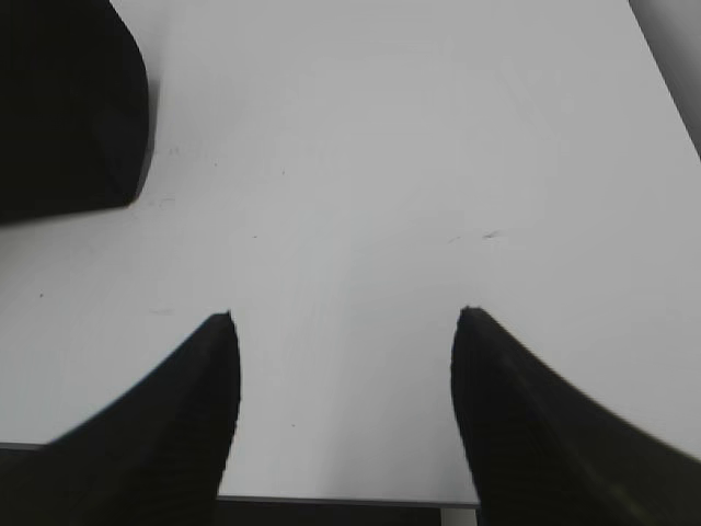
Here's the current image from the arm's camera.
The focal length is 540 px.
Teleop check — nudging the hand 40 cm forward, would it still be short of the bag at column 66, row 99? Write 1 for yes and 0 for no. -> 0
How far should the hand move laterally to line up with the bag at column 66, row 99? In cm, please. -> 17.5 cm left or so.
